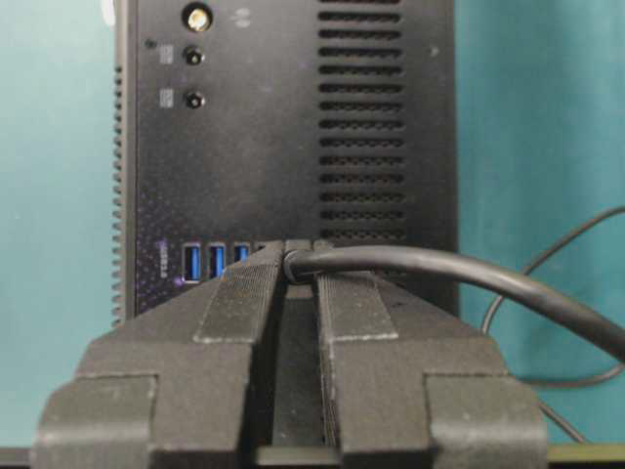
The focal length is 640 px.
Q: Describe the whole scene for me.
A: A black electronic box with rows of vent slots and a few connectors sits on a teal surface. Dark gripper fingers reach in from the bottom of the picture and meet near a thick dark cable. The cable runs off to the right, where a thinner one curves across the surface.
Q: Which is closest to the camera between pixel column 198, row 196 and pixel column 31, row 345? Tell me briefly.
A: Closer: pixel column 198, row 196
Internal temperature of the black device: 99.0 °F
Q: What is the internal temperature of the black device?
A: The internal temperature of the black device is 99.0 °F.
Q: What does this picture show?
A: It shows a robot gripper at a thick cable in front of a black electronic device with ports and vents.
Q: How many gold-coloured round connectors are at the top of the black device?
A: Just one.
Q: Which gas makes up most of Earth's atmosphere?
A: Nitrogen.
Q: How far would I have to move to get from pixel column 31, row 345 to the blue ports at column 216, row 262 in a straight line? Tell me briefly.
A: Best guess: 0.256 m.
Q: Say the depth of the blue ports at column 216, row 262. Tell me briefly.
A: Around 0.219 m.
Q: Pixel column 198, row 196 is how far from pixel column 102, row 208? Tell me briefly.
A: 0.227 m or so.
